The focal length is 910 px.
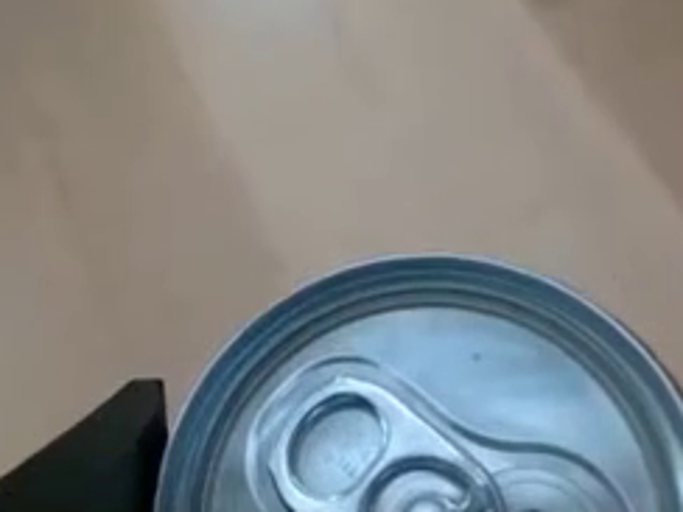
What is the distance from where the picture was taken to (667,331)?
0.212m

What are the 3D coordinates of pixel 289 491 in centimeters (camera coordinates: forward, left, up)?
(8.5, 0.5, -2.2)

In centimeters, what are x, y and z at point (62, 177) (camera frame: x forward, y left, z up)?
(26.6, 8.0, 2.2)

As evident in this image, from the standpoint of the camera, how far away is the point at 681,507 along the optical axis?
83 millimetres

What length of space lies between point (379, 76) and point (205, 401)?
0.595ft

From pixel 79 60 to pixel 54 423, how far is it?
0.373 feet

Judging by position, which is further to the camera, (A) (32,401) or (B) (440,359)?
(A) (32,401)

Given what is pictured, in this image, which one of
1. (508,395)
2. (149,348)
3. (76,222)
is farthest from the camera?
(76,222)

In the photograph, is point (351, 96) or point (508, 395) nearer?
point (508, 395)

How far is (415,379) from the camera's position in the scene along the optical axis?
9.0 centimetres

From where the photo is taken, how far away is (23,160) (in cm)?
27.1

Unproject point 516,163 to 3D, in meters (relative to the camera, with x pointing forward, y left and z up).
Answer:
(0.238, -0.046, 0.024)

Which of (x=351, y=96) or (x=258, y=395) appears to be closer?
(x=258, y=395)

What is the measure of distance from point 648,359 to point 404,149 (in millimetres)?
164

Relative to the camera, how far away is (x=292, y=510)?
85 mm

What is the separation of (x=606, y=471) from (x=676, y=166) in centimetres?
16.1

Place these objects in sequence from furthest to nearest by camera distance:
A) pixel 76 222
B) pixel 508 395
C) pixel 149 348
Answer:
1. pixel 76 222
2. pixel 149 348
3. pixel 508 395

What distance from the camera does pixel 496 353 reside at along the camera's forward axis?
3.56 inches

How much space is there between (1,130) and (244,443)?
0.712 ft

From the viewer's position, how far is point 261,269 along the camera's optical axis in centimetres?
24.0

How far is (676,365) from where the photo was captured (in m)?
0.208

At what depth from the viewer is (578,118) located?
9.42 inches

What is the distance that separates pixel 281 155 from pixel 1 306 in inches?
3.45
